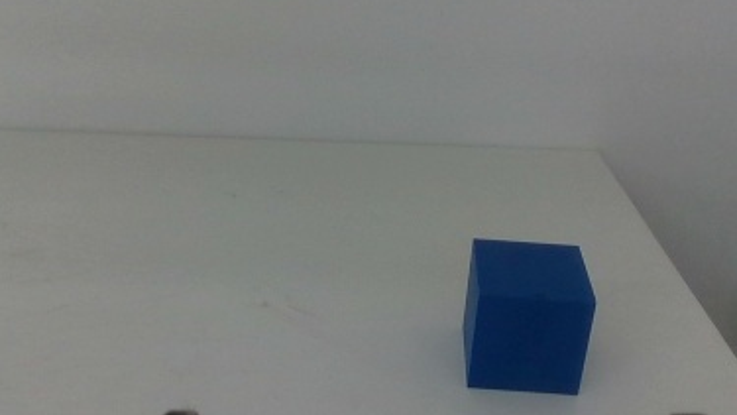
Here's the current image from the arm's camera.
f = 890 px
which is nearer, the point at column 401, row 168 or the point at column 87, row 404 point at column 87, row 404
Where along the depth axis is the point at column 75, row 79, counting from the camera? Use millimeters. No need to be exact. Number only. 623
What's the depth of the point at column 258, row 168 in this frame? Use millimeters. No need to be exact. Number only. 598
